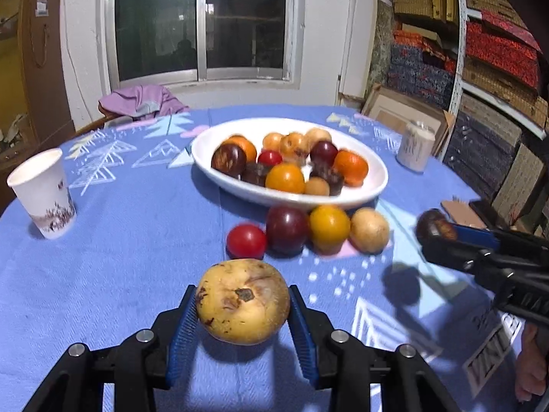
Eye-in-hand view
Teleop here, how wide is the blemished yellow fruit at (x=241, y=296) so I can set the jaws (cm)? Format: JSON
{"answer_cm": 4.3}
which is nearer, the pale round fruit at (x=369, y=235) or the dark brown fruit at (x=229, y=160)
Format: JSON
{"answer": "pale round fruit"}
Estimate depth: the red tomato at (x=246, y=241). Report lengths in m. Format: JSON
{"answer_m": 0.176}
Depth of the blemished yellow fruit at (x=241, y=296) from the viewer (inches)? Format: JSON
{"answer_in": 3.9}
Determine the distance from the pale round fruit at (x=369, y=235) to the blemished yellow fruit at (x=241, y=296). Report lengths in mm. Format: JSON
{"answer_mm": 142}
